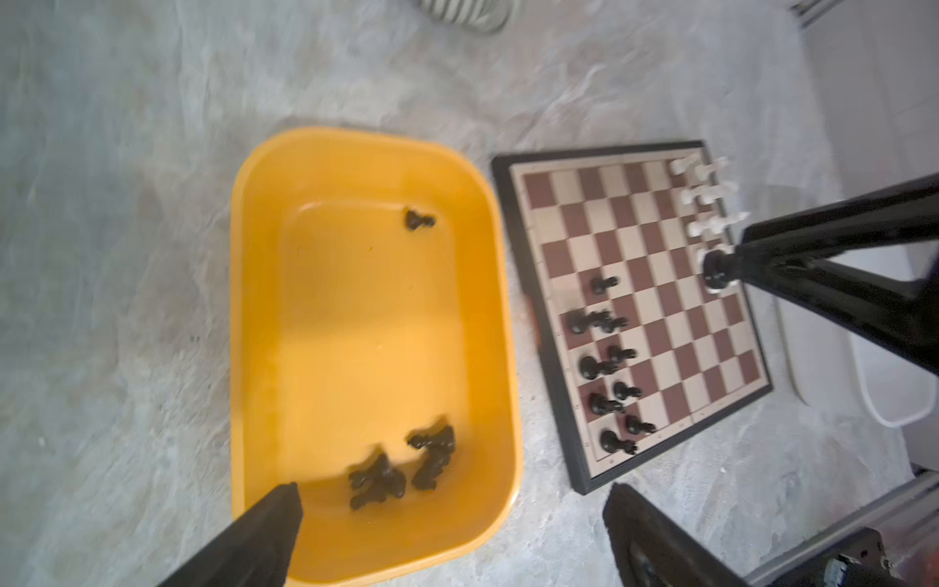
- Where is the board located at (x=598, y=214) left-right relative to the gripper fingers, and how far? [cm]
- right by 14.9 cm
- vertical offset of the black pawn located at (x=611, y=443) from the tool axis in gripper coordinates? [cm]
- down by 13.9 cm
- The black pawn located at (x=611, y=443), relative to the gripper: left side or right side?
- right
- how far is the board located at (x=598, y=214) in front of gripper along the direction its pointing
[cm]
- 27.0 cm
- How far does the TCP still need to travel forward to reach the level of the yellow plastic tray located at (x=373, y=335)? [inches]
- 6.3 in
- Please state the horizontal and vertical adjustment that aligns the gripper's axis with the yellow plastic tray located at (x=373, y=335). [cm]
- left by 5.9 cm, down by 4.1 cm
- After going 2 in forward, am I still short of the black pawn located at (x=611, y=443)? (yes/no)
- yes
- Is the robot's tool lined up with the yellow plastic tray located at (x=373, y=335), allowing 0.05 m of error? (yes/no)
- no
